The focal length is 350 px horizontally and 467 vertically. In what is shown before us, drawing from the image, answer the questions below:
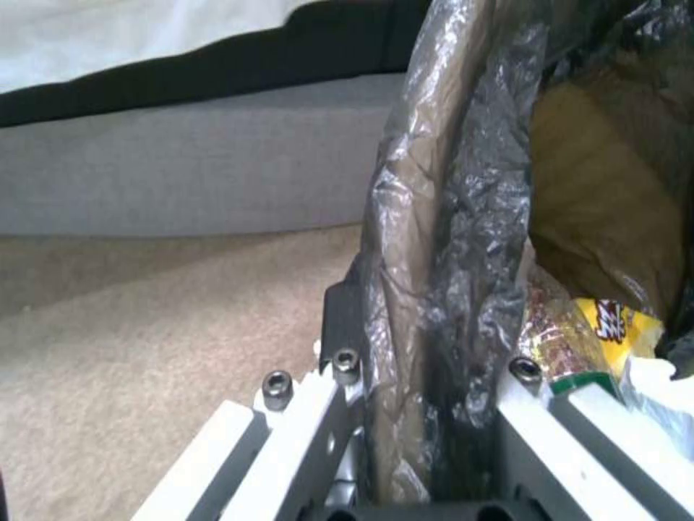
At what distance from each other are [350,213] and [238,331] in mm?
204

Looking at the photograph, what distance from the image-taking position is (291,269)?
19.62 inches

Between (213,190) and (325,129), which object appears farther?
(213,190)

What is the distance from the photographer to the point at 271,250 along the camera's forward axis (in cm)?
50.7

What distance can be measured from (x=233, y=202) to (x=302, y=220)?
3.88 inches

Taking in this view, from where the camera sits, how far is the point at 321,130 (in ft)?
1.424

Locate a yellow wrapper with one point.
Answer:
(614, 325)

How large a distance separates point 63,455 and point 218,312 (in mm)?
199

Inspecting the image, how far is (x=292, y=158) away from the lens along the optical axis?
1.510 feet

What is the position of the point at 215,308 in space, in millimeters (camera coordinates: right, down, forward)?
(-179, 45, 483)

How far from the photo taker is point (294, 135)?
1.448ft

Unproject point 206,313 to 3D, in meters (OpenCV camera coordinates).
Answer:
(-0.192, 0.050, 0.485)

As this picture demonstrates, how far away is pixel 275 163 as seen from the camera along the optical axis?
0.465 m

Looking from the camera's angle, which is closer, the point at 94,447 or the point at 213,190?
the point at 94,447

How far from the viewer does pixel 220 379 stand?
17.27 inches

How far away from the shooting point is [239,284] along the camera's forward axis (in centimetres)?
49.3

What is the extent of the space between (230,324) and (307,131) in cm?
21.4
